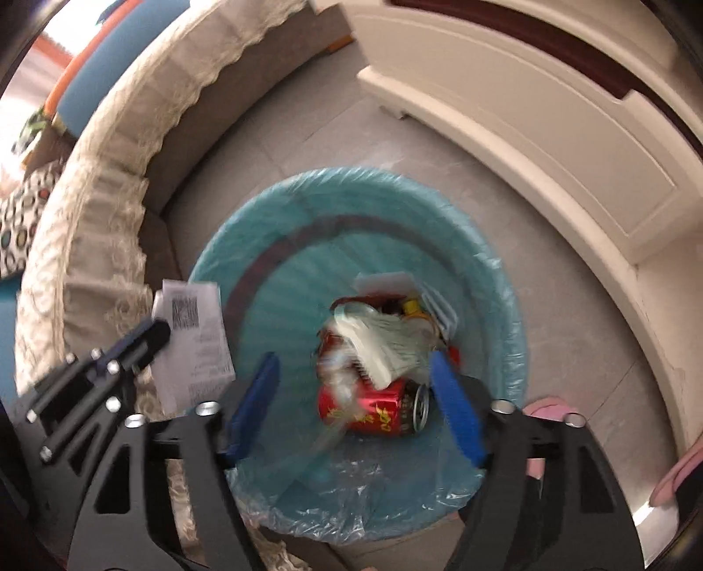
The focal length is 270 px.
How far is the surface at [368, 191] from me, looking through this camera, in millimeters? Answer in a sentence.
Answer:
From where the picture was taken, the surface at [368, 191] is about 168 millimeters away.
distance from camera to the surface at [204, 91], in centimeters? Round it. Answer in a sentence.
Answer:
In camera coordinates, the surface at [204, 91] has a depth of 47 centimeters.
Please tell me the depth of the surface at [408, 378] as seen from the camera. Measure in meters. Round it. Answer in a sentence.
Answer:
Looking through the camera, the surface at [408, 378] is about 0.26 meters away.
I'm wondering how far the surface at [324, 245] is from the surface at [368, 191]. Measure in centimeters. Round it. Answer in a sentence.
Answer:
A string stretched from the surface at [368, 191] to the surface at [324, 245] would measure 9 centimeters.
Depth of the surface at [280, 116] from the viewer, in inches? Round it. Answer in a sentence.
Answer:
In this image, the depth of the surface at [280, 116] is roughly 25 inches.
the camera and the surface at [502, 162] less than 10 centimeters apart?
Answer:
nope
